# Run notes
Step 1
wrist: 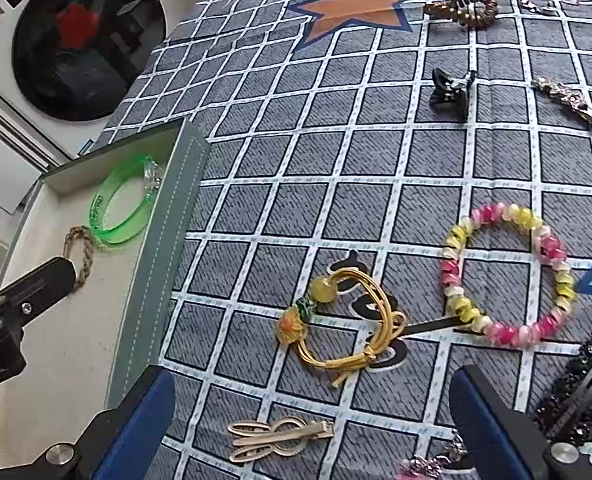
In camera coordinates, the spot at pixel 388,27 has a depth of 0.305 metres.
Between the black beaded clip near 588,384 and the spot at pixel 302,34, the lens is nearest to the black beaded clip near 588,384.
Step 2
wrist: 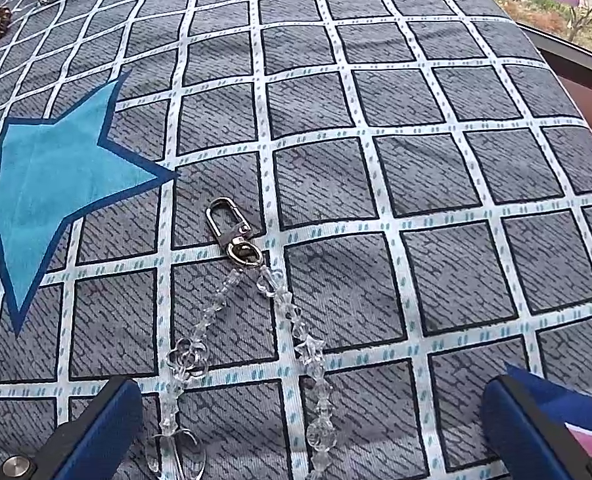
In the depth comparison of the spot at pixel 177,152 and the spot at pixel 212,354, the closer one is the spot at pixel 212,354.
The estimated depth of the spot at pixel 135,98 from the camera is 0.177 metres.
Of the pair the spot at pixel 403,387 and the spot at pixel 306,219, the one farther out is the spot at pixel 306,219.
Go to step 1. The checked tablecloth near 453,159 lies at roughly 0.215 metres from the camera.
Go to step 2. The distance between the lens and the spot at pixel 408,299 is 0.122 metres.
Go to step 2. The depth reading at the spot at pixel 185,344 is 0.120 metres.
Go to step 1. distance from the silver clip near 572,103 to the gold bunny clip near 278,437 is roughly 0.250 metres
